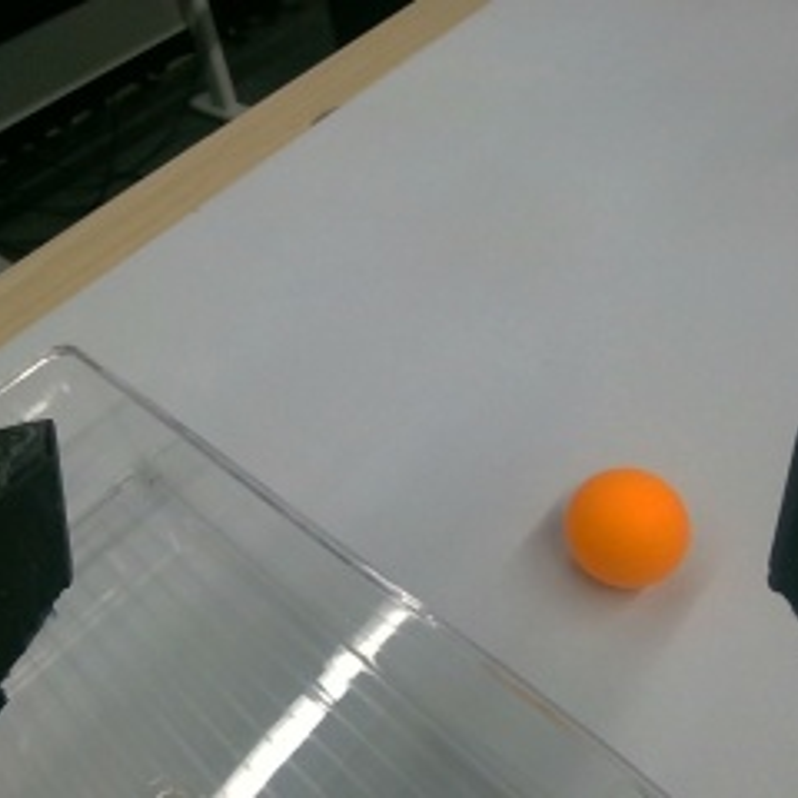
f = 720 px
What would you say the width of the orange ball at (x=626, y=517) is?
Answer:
Around 3.9 centimetres across.
